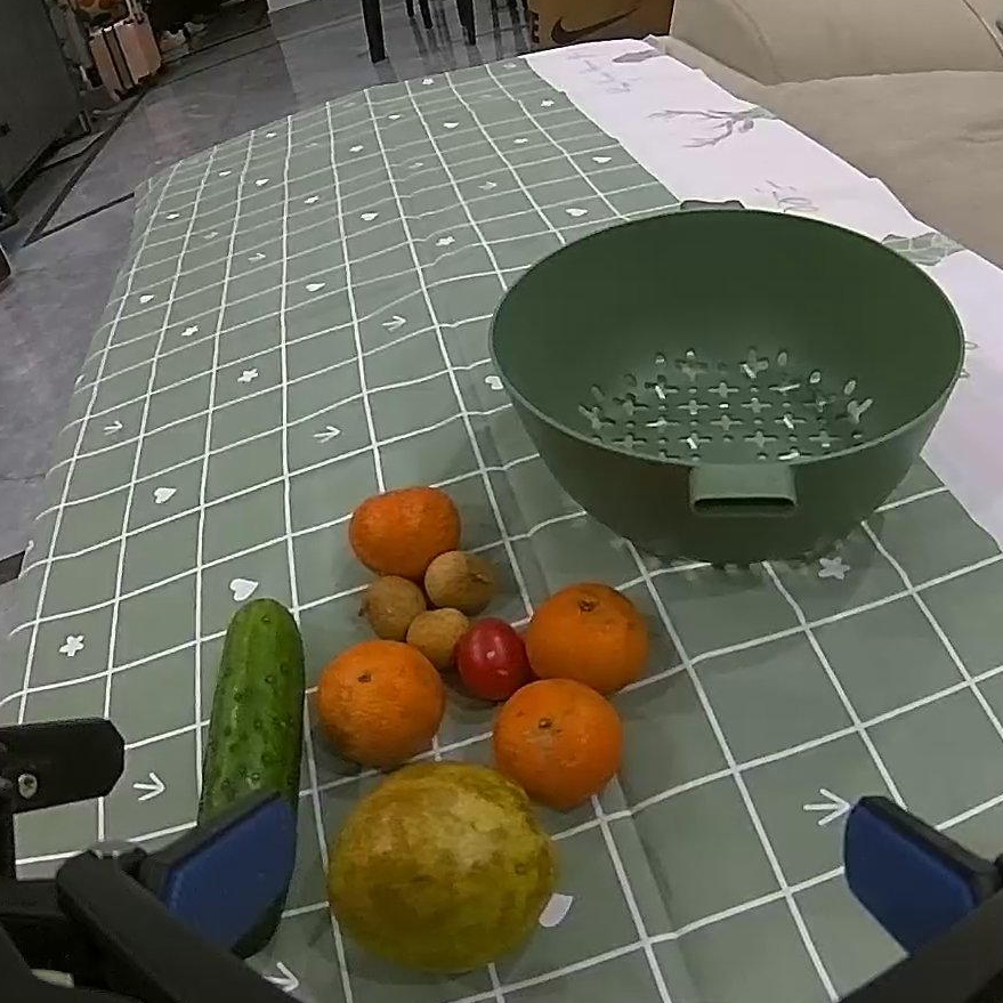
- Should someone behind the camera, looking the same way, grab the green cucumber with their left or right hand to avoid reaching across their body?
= left
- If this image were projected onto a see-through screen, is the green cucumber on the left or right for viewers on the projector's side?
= left
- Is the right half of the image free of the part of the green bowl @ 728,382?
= no
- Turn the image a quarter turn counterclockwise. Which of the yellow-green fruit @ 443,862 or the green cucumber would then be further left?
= the green cucumber
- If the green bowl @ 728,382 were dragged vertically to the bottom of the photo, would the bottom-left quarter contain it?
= no
